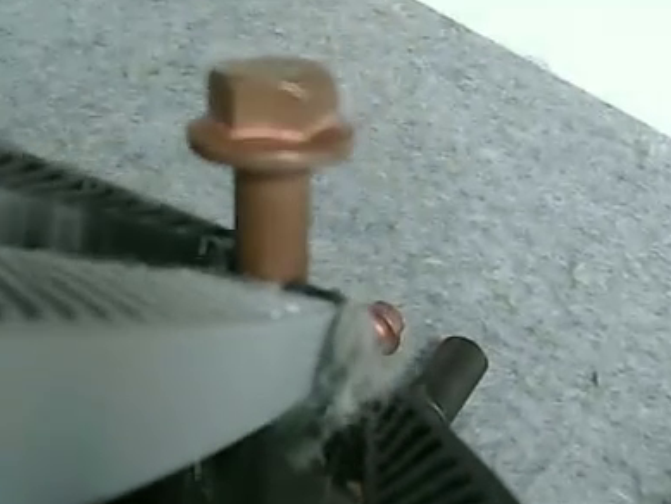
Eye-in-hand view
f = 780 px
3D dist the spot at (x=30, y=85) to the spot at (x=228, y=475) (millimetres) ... 262
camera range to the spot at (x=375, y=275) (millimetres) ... 294
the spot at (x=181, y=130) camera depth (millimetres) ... 333
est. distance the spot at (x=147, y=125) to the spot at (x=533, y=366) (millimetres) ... 185
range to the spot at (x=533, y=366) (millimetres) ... 280
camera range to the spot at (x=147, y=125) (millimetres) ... 328
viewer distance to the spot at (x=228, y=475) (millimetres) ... 118
